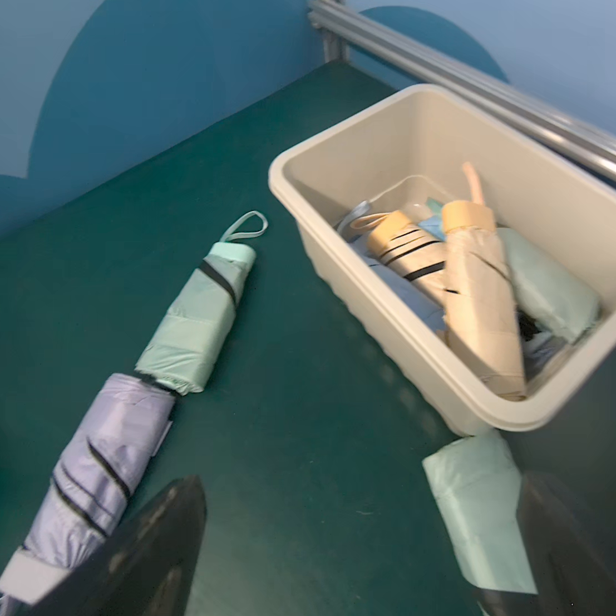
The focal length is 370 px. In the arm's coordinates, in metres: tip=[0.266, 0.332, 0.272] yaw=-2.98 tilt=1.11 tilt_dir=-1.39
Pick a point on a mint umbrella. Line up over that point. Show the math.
Mint umbrella: at (197, 323)
Spot straight below the gripper: (367, 568)
Error right in the picture ≈ -0.173 m
Error up in the picture ≈ 0.193 m
Picture right, in the arm's axes = (cos(yaw), sin(yaw)) = (cos(-2.98), sin(-2.98)) = (-0.987, -0.161)
Picture up, in the arm's axes = (-sin(yaw), cos(yaw)) = (0.161, -0.987)
Move = error right × picture right + error up × picture up = -0.173 × (-0.987, -0.161) + 0.193 × (0.161, -0.987) = (0.202, -0.163) m
Target = tip + move = (0.266, 0.332) + (0.202, -0.163) = (0.468, 0.169) m
Distance to move = √(0.202² + (-0.163)²) = 0.260 m
Lined up already (within 0.02 m)? 0.260 ≥ 0.02, so no
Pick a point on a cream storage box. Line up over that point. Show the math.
Cream storage box: at (458, 388)
Spot straight below the gripper: (367, 568)
Error right in the picture ≈ 0.061 m
Error up in the picture ≈ 0.083 m
Picture right, in the arm's axes = (cos(yaw), sin(yaw)) = (cos(-2.98), sin(-2.98)) = (-0.987, -0.161)
Picture up, in the arm's axes = (-sin(yaw), cos(yaw)) = (0.161, -0.987)
Move = error right × picture right + error up × picture up = 0.061 × (-0.987, -0.161) + 0.083 × (0.161, -0.987) = (-0.047, -0.092) m
Target = tip + move = (0.266, 0.332) + (-0.047, -0.092) = (0.219, 0.240) m
Distance to move = √((-0.047)² + (-0.092)²) = 0.103 m
Lined up already (within 0.02 m)? 0.103 ≥ 0.02, so no
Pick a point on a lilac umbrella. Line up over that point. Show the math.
Lilac umbrella: at (99, 467)
Spot straight below the gripper: (367, 568)
Error right in the picture ≈ -0.222 m
Error up in the picture ≈ 0.062 m
Picture right, in the arm's axes = (cos(yaw), sin(yaw)) = (cos(-2.98), sin(-2.98)) = (-0.987, -0.161)
Picture up, in the arm's axes = (-sin(yaw), cos(yaw)) = (0.161, -0.987)
Move = error right × picture right + error up × picture up = -0.222 × (-0.987, -0.161) + 0.062 × (0.161, -0.987) = (0.229, -0.025) m
Target = tip + move = (0.266, 0.332) + (0.229, -0.025) = (0.495, 0.307) m
Distance to move = √(0.229² + (-0.025)²) = 0.230 m
Lined up already (within 0.02 m)? 0.230 ≥ 0.02, so no
